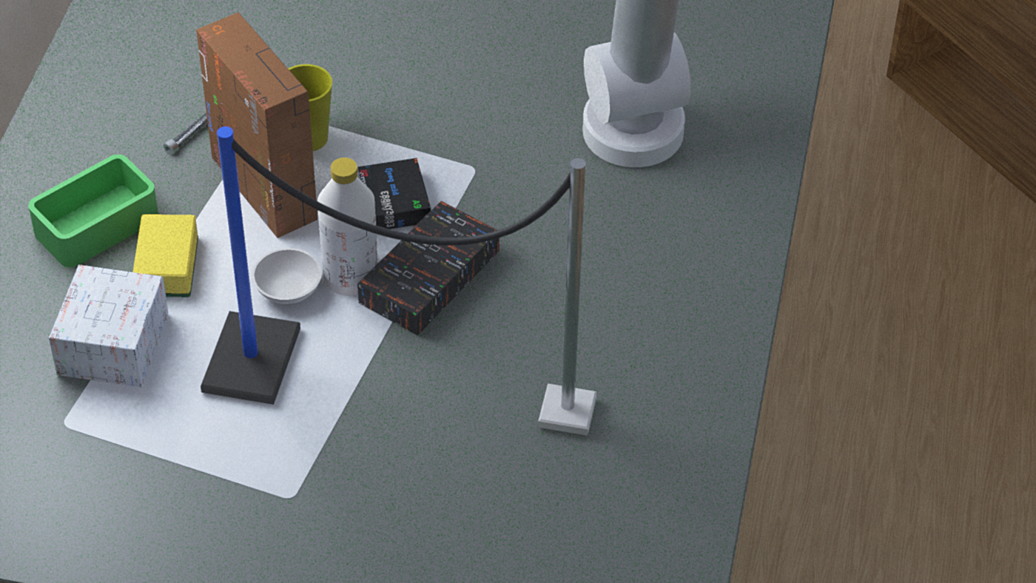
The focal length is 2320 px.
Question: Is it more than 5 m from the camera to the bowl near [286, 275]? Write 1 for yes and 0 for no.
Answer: 0

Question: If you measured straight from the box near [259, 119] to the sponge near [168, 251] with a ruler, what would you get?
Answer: 0.20 m

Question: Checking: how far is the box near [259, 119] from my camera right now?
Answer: 2.66 m

